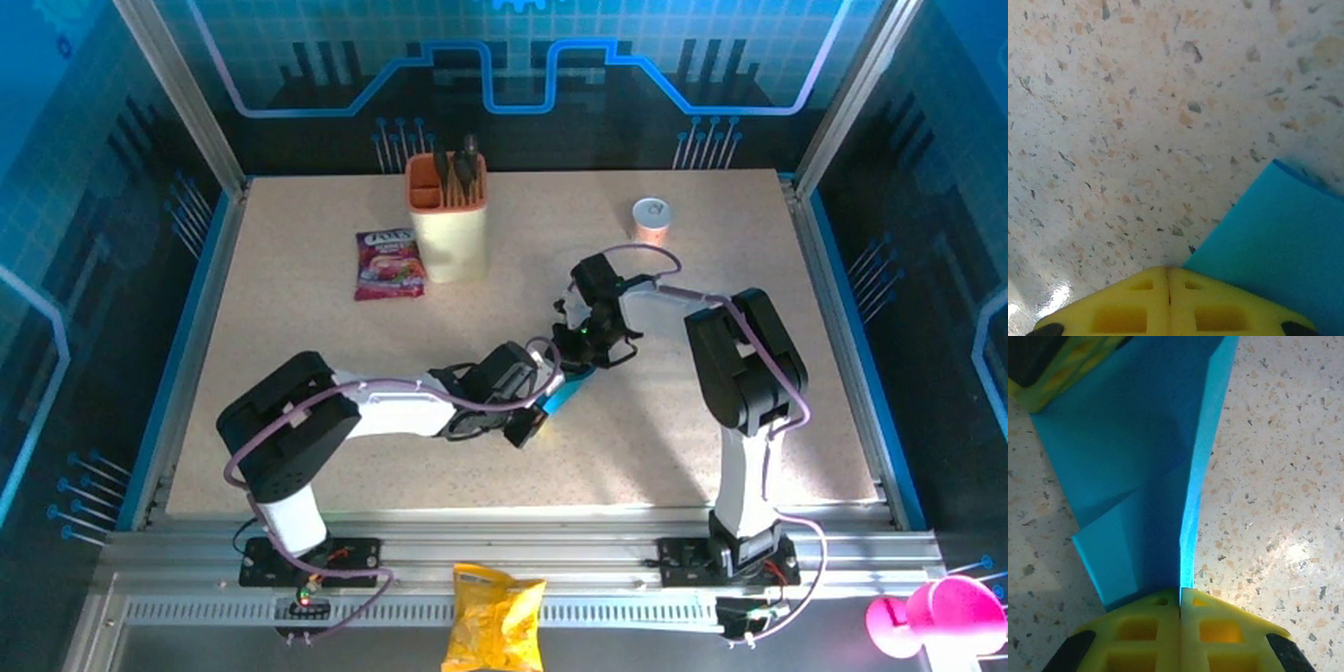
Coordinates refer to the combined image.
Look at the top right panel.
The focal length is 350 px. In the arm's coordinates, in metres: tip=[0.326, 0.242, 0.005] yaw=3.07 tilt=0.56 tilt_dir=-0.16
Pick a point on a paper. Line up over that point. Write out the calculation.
Paper: pixel (1327, 267)
Spot straight below the gripper: (1171, 284)
Error right in the picture ≈ 0.035 m
Error up in the picture ≈ 0.024 m
Picture right, in the arm's axes = (cos(yaw), sin(yaw)) = (cos(3.07), sin(3.07)) = (-0.997, 0.072)
Picture up, in the arm's axes = (-sin(yaw), cos(yaw)) = (-0.072, -0.997)
Move = error right × picture right + error up × picture up = 0.035 × (-0.997, 0.072) + 0.024 × (-0.072, -0.997) = (-0.037, -0.021) m
Goal = tip + move = (0.326, 0.242) + (-0.037, -0.021) = (0.289, 0.221) m
Length of the move = √((-0.037)² + (-0.021)²) = 0.043 m
Lined up already (within 0.02 m)? 0.043 ≥ 0.02, so no
